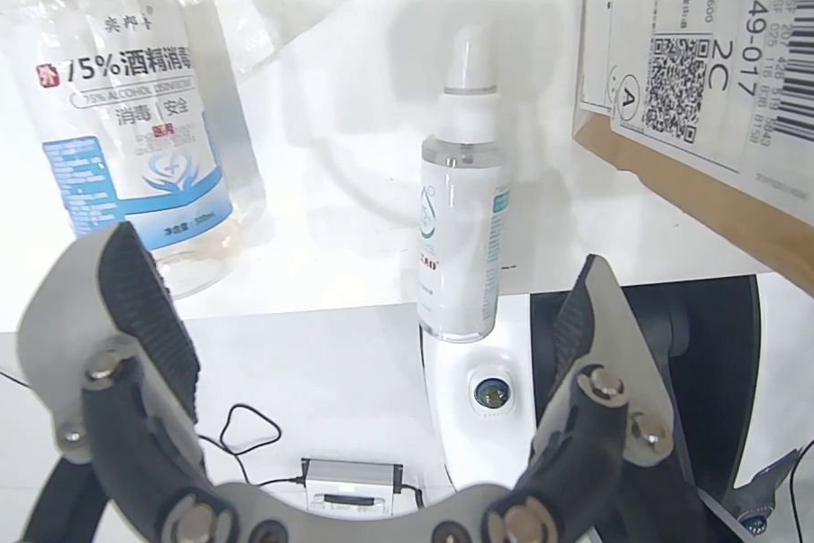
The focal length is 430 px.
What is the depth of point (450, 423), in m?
0.64
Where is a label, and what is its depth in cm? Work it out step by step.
Position in the image: (105, 73)
Edges: (42, 141), (200, 100)
Size in pixels = sqrt((200 - 42)^2 + (141 - 100)^2) = 163 px
True size ≈ 5.9 cm
Distance from the camera = focal length * true size / size in pixels = 430 * 5.9 / 163 = 15.6 cm
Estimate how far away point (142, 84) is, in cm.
15.2
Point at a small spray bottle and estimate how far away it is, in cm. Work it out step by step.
Position in the image: (465, 165)
Edges: (460, 342), (469, 26)
Size in pixels = sqrt((469 - 460)^2 + (342 - 26)^2) = 316 px
True size ≈ 13.8 cm
Distance from the camera = focal length * true size / size in pixels = 430 * 13.8 / 316 = 18.8 cm
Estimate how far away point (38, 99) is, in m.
0.15
